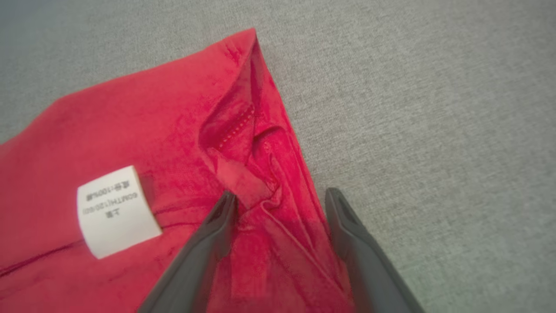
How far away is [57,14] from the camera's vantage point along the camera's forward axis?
0.448 ft

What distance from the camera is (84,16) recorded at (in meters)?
0.14

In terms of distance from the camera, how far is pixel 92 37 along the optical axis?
13.5 cm

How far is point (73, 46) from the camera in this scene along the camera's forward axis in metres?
0.14
